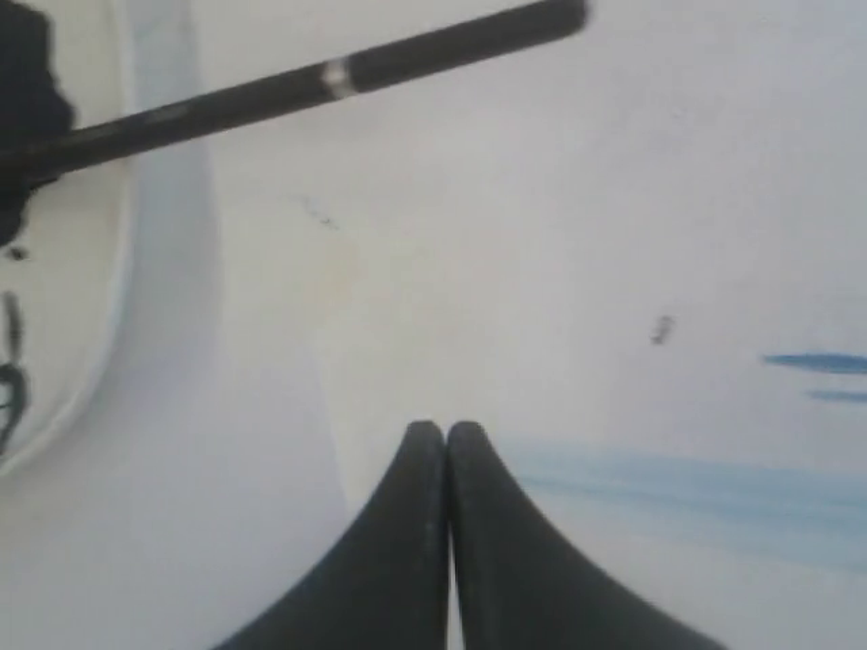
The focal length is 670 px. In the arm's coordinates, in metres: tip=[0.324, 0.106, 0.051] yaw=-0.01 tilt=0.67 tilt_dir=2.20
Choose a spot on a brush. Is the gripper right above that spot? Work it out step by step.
Brush: pixel (271, 91)
Spot straight below the gripper: (514, 464)
Error right in the picture ≈ -0.050 m
Error up in the picture ≈ 0.090 m
Picture right, in the arm's axes = (cos(yaw), sin(yaw)) = (cos(-0.01), sin(-0.01)) = (1.000, -0.010)
Picture up, in the arm's axes = (-sin(yaw), cos(yaw)) = (0.010, 1.000)
Move = error right × picture right + error up × picture up = -0.050 × (1.000, -0.010) + 0.090 × (0.010, 1.000) = (-0.049, 0.090) m
Goal = tip + move = (0.324, 0.106) + (-0.049, 0.090) = (0.275, 0.196) m
Distance to move = √((-0.049)² + 0.090²) = 0.102 m
Lined up (within 0.02 m)? 0.102 ≥ 0.02, so no
